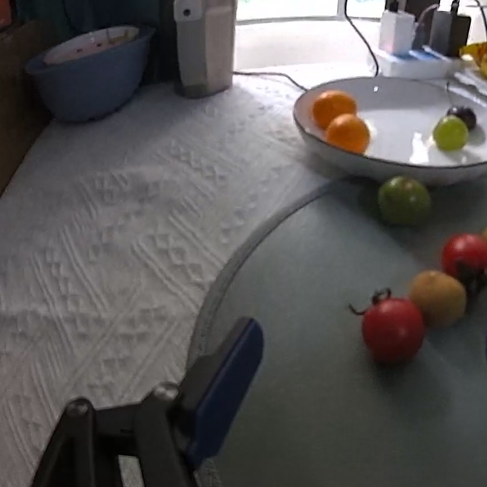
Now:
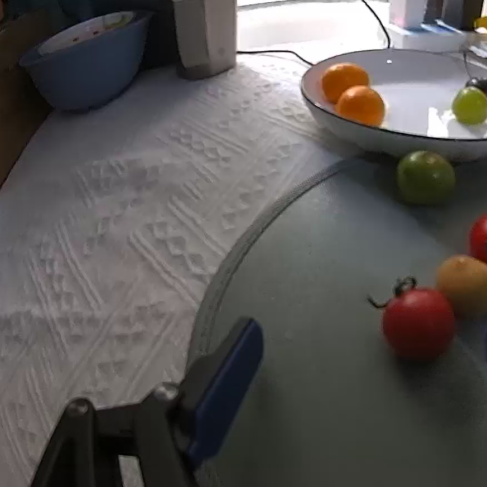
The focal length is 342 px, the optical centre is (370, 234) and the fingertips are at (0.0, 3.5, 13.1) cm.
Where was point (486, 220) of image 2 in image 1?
[457, 239]
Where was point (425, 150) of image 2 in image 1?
[404, 176]
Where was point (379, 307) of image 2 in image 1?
[359, 313]
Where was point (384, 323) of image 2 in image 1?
[363, 328]
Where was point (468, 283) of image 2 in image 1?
[438, 295]
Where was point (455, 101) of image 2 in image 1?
[436, 129]
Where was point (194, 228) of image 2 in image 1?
[194, 241]
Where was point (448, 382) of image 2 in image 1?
[421, 384]
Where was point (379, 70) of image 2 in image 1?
[366, 97]
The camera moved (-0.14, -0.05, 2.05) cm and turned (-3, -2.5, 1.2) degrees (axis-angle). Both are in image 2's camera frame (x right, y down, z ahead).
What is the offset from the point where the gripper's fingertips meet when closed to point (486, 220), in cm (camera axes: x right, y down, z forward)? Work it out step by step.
Same point in image 1: (457, 239)
Lens distortion: too large to triangulate
Estimated depth ≈ 15.1 cm
Right of the camera ≈ 5.3 cm
Down from the camera ≈ -0.7 cm
Offset = (right, down, depth) − fingertips = (5.3, -0.7, 15.1) − (0.0, 3.5, 13.1) = (5.3, -4.2, 2.0) cm
Between the fingers? no
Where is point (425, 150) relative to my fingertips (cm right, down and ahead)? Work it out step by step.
Same point in image 1: (404, 176)
Lens distortion: small
With the camera's turn undone = (404, 176) rotated by (3, 2.5, -1.2) degrees = (418, 156)
Shift in x = 418 − 425 = -7 px, too small to triangulate
Estimated depth ≈ 18.6 cm
Right of the camera ≈ 3.1 cm
Down from the camera ≈ -4.7 cm
Offset = (right, down, depth) − fingertips = (3.1, -4.7, 18.6) − (0.0, 3.5, 13.1) = (3.1, -8.2, 5.5) cm
Between the fingers? no
